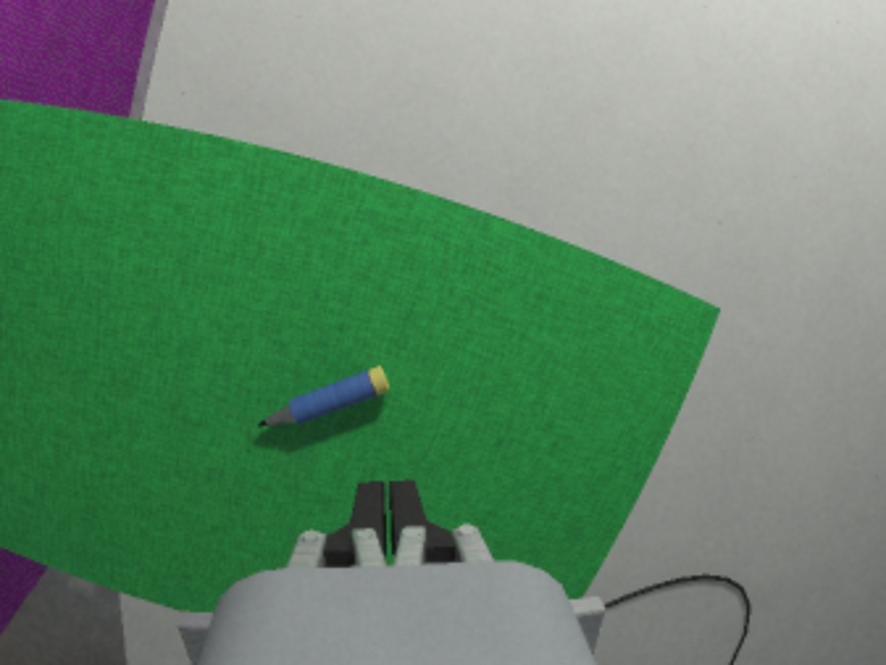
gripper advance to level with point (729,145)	20 centimetres
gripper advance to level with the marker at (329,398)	18 centimetres
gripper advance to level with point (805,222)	21 centimetres
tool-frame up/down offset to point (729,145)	Up 16 centimetres
